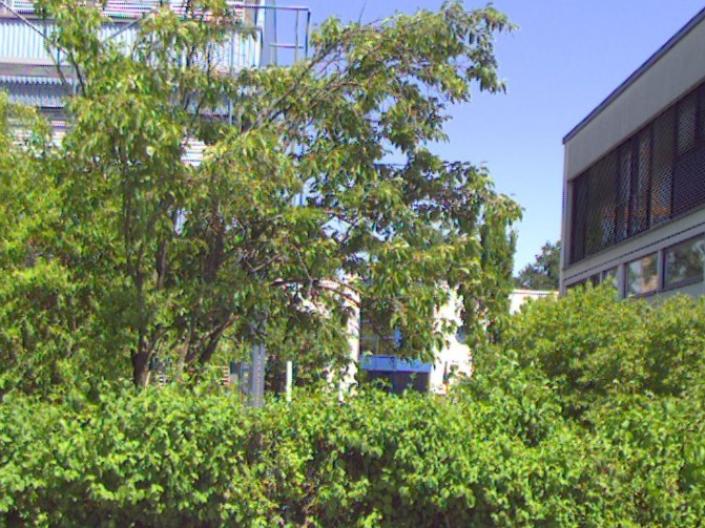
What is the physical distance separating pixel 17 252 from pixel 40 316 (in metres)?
1.04

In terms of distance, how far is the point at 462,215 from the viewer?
11.9 metres

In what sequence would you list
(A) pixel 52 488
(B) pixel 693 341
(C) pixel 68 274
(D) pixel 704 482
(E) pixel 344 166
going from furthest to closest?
(B) pixel 693 341
(E) pixel 344 166
(C) pixel 68 274
(D) pixel 704 482
(A) pixel 52 488

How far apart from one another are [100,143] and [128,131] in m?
0.36

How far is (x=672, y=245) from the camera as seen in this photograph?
81.1ft

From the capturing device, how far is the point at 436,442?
766 centimetres

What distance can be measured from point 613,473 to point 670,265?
17.4m

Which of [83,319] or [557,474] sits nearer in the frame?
[557,474]

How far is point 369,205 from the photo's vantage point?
11.2 m

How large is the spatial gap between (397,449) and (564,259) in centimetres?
2549

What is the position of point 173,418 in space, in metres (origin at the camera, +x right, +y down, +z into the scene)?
(-1.35, 1.12, 7.71)

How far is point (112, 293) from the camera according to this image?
28.5 feet

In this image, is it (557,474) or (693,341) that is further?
(693,341)

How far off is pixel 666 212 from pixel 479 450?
17375 mm

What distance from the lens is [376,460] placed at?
7798 millimetres

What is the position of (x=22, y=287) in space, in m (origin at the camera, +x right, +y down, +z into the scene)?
(-2.97, 0.20, 9.21)

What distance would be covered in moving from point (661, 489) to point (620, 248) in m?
19.5

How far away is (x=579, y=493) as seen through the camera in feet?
26.4

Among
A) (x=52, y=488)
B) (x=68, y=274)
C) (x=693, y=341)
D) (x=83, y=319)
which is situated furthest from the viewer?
(x=693, y=341)

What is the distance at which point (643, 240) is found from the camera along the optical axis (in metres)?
25.3

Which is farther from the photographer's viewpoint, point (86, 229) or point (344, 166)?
point (344, 166)

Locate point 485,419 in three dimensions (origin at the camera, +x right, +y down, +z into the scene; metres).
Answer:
(1.04, 1.17, 8.09)

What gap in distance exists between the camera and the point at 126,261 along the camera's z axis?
1031 cm
